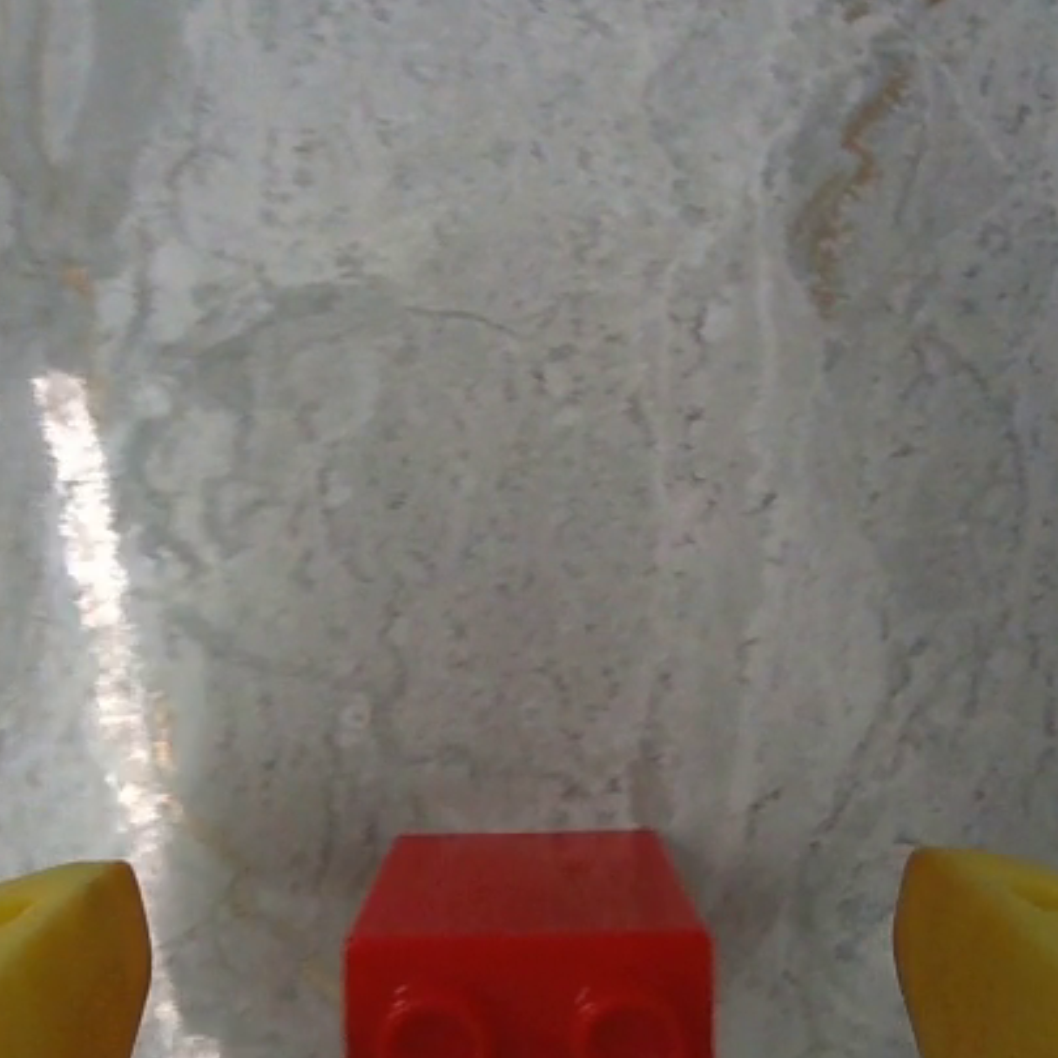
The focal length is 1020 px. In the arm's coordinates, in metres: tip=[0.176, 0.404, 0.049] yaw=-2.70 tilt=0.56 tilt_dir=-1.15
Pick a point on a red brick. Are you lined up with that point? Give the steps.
Red brick: at (529, 991)
Where the gripper would land: (521, 907)
Error right in the picture ≈ 0.000 m
Error up in the picture ≈ -0.004 m
Picture right, in the arm's axes = (cos(yaw), sin(yaw)) = (cos(-2.70), sin(-2.70)) = (-0.904, -0.427)
Picture up, in the arm's axes = (-sin(yaw), cos(yaw)) = (0.427, -0.904)
Move = error right × picture right + error up × picture up = 0.000 × (-0.904, -0.427) + (-0.004) × (0.427, -0.904) = (-0.002, 0.004) m
New position = tip + move = (0.176, 0.404) + (-0.002, 0.004) = (0.174, 0.408) m
Length of the move = √((-0.002)² + 0.004²) = 0.004 m
Lined up (within 0.02 m)? 0.004 < 0.02, so yes
